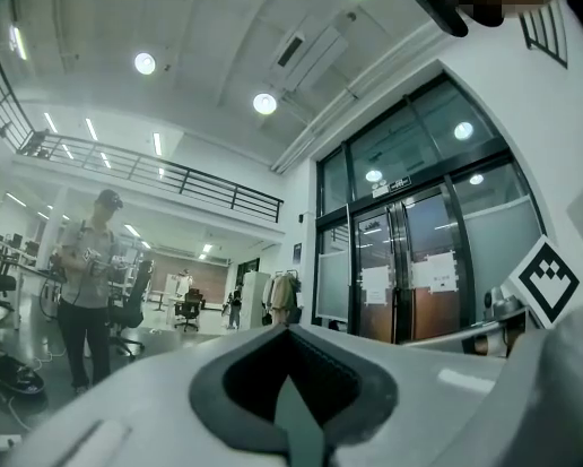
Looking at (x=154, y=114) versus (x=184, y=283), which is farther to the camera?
(x=184, y=283)

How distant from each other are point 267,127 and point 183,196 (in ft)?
10.475

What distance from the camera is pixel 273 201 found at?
4833 millimetres

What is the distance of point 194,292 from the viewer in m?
3.985

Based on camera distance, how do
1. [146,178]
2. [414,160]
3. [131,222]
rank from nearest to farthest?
[414,160] → [146,178] → [131,222]

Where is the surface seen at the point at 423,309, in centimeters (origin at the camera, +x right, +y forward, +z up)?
(157.8, 164.3, -88.6)

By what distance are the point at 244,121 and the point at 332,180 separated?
3.205 meters

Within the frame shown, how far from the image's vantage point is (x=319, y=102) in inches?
142.52

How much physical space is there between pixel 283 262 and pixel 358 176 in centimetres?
258.0

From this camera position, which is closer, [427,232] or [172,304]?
[427,232]

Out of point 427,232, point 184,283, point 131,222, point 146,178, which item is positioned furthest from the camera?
point 184,283

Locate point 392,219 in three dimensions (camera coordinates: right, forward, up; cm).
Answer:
(148.6, 231.0, 20.7)

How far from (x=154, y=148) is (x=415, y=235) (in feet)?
25.853

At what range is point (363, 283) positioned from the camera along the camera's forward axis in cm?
247.4

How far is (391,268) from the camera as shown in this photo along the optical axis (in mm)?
2142

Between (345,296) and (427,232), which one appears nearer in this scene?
(427,232)

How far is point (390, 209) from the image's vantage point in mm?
2364

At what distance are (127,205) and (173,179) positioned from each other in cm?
116.5

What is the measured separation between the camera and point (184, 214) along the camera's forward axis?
10.464ft

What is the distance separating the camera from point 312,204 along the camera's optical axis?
3.881m

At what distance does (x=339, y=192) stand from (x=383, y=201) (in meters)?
1.237

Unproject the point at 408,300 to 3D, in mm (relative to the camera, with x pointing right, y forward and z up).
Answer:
(1474, 1822, -824)

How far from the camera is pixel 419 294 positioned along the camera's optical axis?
68.18 inches
